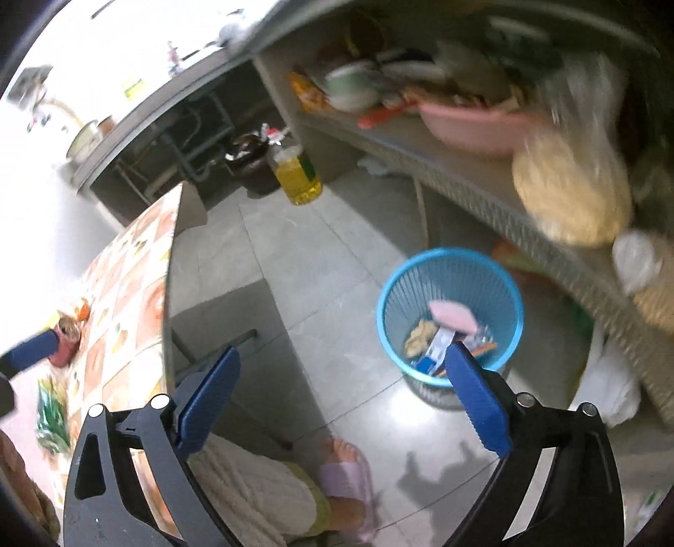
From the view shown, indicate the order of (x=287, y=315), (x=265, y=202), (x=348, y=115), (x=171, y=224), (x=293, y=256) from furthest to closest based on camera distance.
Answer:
(x=265, y=202), (x=293, y=256), (x=287, y=315), (x=348, y=115), (x=171, y=224)

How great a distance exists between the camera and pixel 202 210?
0.559m

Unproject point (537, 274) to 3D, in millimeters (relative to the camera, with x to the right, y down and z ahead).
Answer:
(495, -7, 530)

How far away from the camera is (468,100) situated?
0.289m

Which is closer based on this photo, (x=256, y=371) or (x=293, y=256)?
(x=256, y=371)

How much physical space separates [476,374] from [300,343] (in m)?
0.651

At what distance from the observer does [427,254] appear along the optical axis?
466 millimetres

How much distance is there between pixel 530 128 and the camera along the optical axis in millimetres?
235

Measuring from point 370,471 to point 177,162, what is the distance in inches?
63.83

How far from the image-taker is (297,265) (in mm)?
862

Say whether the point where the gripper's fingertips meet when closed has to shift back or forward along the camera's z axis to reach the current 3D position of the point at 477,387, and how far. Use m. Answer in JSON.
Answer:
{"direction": "back", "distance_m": 0.051}

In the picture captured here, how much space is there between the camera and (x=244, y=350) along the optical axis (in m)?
0.738

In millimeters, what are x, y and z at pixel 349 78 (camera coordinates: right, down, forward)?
(15, -511, 523)

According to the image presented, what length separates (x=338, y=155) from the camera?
1.015m

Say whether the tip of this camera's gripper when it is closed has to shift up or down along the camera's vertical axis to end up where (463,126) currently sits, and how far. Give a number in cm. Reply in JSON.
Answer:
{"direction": "up", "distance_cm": 25.7}

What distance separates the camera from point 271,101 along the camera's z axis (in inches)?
43.87

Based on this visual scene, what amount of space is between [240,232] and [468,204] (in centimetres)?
99.5

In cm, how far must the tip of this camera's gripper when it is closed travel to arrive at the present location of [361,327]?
54.5

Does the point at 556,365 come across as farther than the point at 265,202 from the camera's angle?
No

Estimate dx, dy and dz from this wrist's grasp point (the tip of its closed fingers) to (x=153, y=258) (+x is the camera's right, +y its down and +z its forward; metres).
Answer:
(-0.266, -0.063, 0.161)

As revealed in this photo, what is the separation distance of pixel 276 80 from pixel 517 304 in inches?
37.83

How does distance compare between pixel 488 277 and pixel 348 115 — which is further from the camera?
pixel 348 115

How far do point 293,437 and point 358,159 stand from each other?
107.7cm

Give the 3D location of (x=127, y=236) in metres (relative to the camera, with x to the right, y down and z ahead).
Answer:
(-0.481, -0.092, 0.422)

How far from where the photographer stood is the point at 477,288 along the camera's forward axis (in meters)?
0.475

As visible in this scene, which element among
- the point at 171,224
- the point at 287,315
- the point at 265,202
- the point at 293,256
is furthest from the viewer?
the point at 265,202

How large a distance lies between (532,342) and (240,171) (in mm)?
1267
